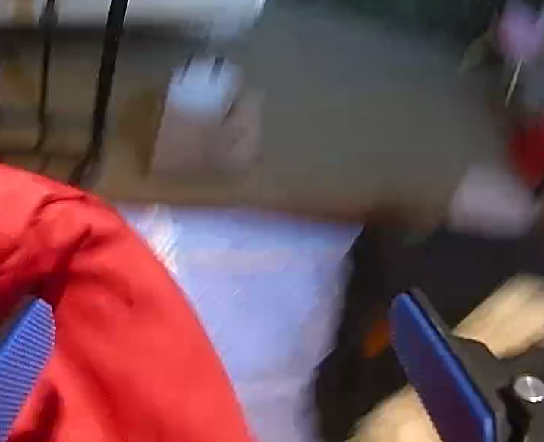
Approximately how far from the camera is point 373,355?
43.1 centimetres

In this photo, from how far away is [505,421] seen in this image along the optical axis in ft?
0.240

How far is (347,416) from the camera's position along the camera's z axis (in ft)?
1.331

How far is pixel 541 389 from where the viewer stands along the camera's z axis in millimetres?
76

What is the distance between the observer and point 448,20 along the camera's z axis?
2400 millimetres

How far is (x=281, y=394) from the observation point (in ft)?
1.469

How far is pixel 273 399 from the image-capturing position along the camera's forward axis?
44.1 centimetres

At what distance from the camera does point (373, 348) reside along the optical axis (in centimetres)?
43.5

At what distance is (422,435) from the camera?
0.259 meters
